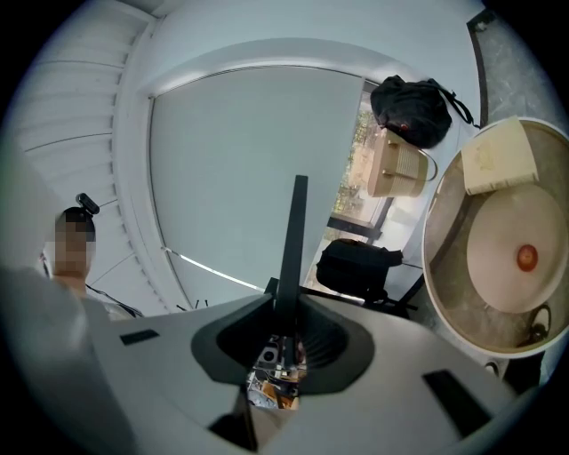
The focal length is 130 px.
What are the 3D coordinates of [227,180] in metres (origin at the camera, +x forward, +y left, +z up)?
(0.830, 0.394, 0.314)

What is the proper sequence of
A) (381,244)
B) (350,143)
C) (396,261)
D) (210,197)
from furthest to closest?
1. (210,197)
2. (381,244)
3. (350,143)
4. (396,261)

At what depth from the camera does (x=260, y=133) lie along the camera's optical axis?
2.204 feet

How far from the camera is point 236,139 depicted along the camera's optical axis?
709 mm

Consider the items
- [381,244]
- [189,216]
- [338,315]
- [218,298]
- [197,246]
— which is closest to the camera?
[338,315]

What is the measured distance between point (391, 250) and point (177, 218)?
67.68 inches

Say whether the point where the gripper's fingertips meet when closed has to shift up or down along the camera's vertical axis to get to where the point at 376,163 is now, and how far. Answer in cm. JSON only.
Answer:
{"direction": "up", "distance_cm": 36.1}

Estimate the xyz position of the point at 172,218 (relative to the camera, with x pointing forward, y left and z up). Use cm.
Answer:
(109.9, 112.1, 9.5)

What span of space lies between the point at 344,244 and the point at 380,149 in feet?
1.63

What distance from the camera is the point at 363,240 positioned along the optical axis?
87.3cm

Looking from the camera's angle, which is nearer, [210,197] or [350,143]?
[350,143]

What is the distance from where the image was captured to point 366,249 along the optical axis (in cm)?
57.0

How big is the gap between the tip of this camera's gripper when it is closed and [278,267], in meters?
0.96

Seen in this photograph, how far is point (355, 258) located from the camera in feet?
1.94

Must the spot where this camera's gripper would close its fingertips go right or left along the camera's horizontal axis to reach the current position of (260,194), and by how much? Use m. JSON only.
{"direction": "left", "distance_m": 0.151}

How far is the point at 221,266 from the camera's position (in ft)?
3.90

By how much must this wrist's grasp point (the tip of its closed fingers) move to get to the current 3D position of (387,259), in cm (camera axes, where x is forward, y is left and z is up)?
(41.7, -47.1, -9.5)

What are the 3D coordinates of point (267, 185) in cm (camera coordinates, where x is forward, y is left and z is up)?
(79.0, 11.5, 25.8)

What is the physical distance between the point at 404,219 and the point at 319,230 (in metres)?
0.49

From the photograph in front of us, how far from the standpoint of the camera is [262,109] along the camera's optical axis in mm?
613

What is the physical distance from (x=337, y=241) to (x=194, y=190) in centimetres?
108.4

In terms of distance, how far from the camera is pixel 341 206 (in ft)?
3.33

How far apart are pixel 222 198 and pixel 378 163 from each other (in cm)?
96.1

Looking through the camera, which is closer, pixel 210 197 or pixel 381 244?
pixel 381 244

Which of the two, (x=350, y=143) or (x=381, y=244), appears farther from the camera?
(x=381, y=244)

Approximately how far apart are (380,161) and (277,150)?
529mm

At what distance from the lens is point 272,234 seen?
0.92m
